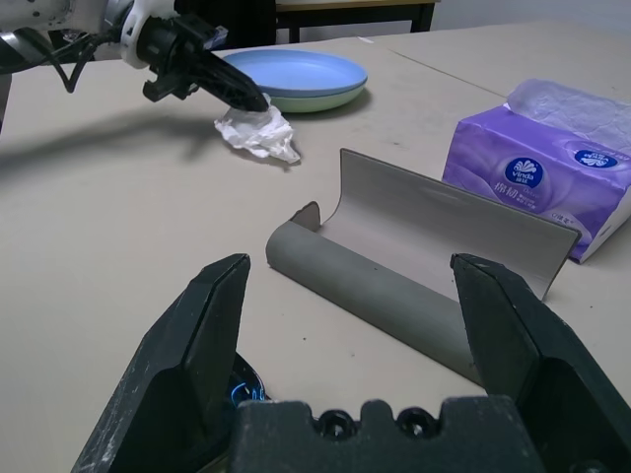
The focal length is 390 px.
checking depth order, the spot at (454,63) or the spot at (243,56) nearer the camera? Answer in JSON.
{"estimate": "spot at (243,56)"}
checking depth order, the spot at (257,155) or the spot at (376,234) nearer the camera? Answer in JSON.
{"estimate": "spot at (376,234)"}
checking depth order, the spot at (279,346) or the spot at (494,140) nearer the camera? Answer in JSON.
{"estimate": "spot at (279,346)"}
Quick one: depth of the spot at (376,190), in centimetres? Answer in JSON.
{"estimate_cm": 27.3}
